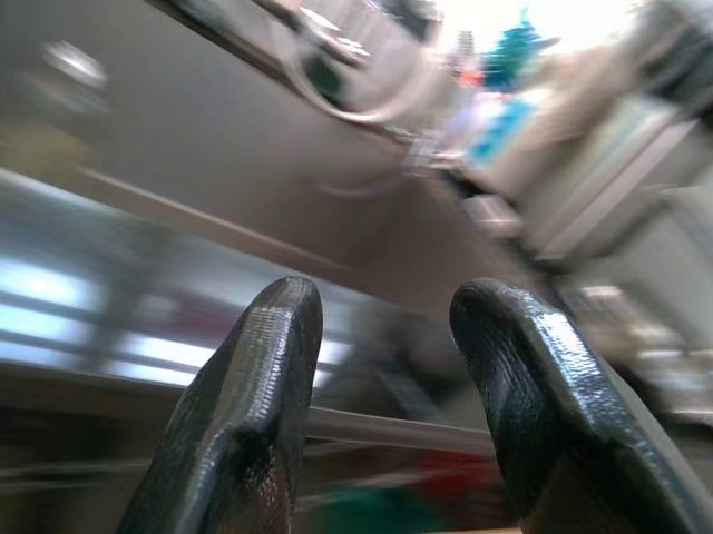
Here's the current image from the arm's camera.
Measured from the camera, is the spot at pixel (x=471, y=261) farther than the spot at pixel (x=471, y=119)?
no
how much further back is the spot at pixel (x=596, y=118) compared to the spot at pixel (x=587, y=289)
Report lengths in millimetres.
106 millimetres
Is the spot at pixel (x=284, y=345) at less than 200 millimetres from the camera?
yes
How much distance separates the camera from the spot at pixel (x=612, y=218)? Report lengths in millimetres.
573 millimetres
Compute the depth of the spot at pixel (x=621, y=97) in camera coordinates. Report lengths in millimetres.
570 millimetres
